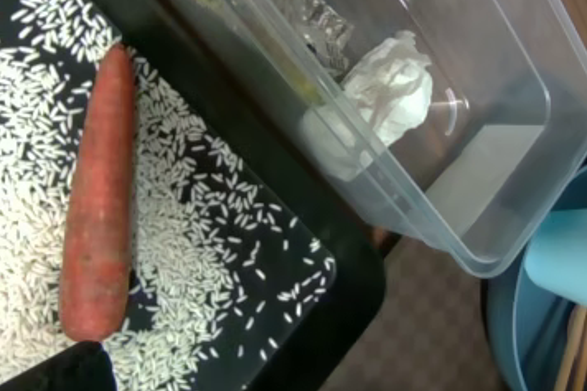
left or right for the orange carrot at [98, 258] Should be left.
If the end effector travels 0.3 meters straight along where it's pointed, does it stop short of the orange carrot? No
